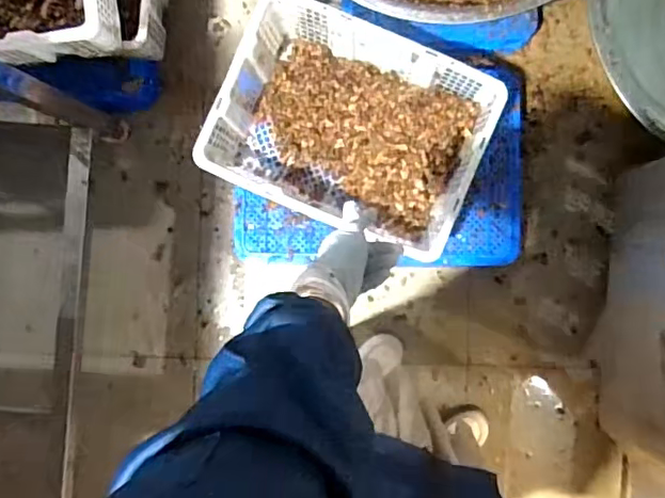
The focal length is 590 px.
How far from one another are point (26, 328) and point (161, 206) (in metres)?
0.41

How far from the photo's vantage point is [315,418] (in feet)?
1.18

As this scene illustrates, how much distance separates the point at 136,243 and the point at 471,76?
782 millimetres

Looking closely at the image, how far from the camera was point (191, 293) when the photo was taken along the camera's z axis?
1337mm

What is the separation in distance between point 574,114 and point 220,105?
2.466 feet

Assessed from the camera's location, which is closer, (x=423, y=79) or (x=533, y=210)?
(x=423, y=79)

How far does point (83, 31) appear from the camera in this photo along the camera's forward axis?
0.92 metres

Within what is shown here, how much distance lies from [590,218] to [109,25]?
101.6 cm

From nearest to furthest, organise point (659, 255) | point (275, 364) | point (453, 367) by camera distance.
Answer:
point (275, 364), point (659, 255), point (453, 367)

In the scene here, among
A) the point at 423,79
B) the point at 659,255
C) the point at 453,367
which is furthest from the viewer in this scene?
the point at 453,367

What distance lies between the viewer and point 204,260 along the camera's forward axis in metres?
1.32

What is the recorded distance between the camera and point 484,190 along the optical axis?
1.19 m

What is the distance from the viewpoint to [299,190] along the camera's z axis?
1.17m

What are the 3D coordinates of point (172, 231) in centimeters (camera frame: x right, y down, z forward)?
(-35.2, -3.8, 133.3)

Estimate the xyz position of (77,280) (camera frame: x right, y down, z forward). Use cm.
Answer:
(-47.8, 5.9, 115.0)

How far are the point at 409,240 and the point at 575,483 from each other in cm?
65.6

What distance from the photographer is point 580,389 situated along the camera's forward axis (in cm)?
128.0

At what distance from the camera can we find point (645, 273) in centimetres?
98.1

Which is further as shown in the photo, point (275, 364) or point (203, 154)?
point (203, 154)

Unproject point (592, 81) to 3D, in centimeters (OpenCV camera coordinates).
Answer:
(57.4, -36.9, 126.9)

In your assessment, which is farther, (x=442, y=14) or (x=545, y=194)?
(x=545, y=194)

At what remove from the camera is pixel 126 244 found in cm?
130.2

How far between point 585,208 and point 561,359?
0.34 meters
